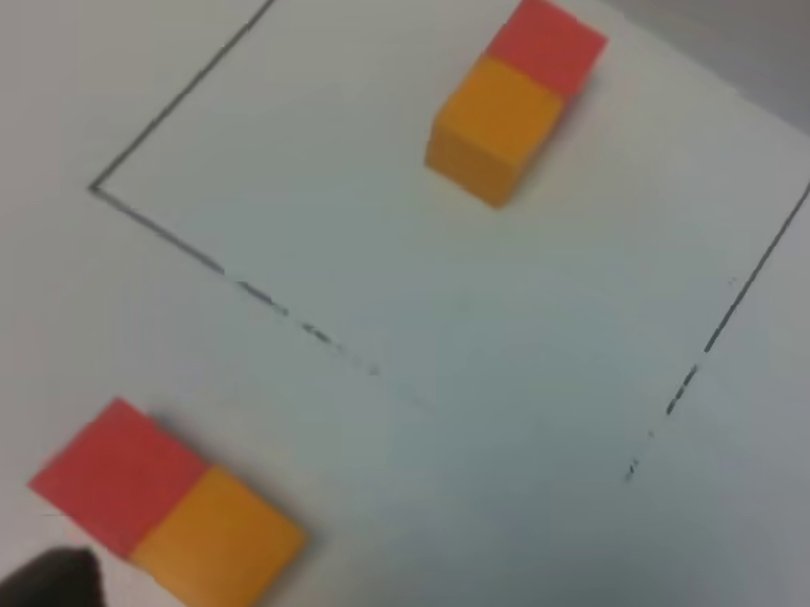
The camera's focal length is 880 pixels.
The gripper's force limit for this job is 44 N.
Looking at the wrist camera feed, what's the up/down separation between the spot at (502, 110) and the gripper's pointing line? Reply in plain English. -> Roughly 2.8 cm up.
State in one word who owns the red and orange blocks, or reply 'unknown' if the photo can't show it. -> Unknown
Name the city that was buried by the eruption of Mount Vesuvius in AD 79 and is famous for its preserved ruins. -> The city was Pompeii.
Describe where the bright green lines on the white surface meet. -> The lines are dark, not green; two meet at upper left.
How far past the fingertips, in the pointing direction, is the spot at (502, 110)? Reply in plain English. -> 28.1 cm ahead.
In this wrist-cam shot, is the spot at (502, 110) on the left or the right side of the fingers? Reply in plain English. -> I'm going with right.
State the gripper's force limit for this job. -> The gripper's force limit is 44 N.
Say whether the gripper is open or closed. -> I can't tell, because only a blurry dark shape at the bottom-left edge might be part of the gripper.
